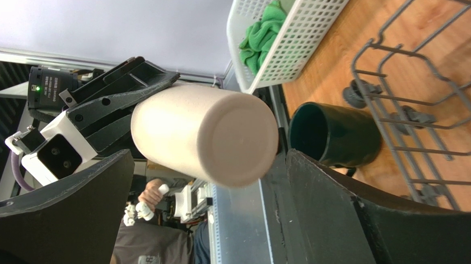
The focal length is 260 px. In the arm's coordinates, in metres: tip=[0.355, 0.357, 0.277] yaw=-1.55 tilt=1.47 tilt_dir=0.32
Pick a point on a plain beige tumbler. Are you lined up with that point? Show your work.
Plain beige tumbler: at (205, 128)
Where the gripper would land, going straight down: right of the picture
Error right in the picture ≈ -0.001 m
Error up in the picture ≈ 0.014 m
Picture right, in the arm's axes = (cos(yaw), sin(yaw)) = (cos(-1.55), sin(-1.55)) = (0.021, -1.000)
Picture up, in the arm's axes = (-sin(yaw), cos(yaw)) = (1.000, 0.021)
Move = error right · picture right + error up · picture up = -0.001 · (0.021, -1.000) + 0.014 · (1.000, 0.021) = (0.014, 0.001) m
Target = tip + move = (0.355, 0.357) + (0.014, 0.001) = (0.369, 0.358) m
Distance to move = √(0.014² + 0.001²) = 0.014 m
Lined up (within 0.02 m)? 0.014 < 0.02, so yes
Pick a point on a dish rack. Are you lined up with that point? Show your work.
Dish rack: at (394, 130)
Where the gripper would land, going straight down: right of the picture
Error right in the picture ≈ -0.019 m
Error up in the picture ≈ 0.040 m
Picture right, in the arm's axes = (cos(yaw), sin(yaw)) = (cos(-1.55), sin(-1.55)) = (0.021, -1.000)
Picture up, in the arm's axes = (-sin(yaw), cos(yaw)) = (1.000, 0.021)
Move = error right · picture right + error up · picture up = -0.019 · (0.021, -1.000) + 0.040 · (1.000, 0.021) = (0.040, 0.020) m
Target = tip + move = (0.355, 0.357) + (0.040, 0.020) = (0.395, 0.377) m
Distance to move = √(0.040² + 0.020²) = 0.045 m
Lined up (within 0.02 m)? 0.045 ≥ 0.02, so no
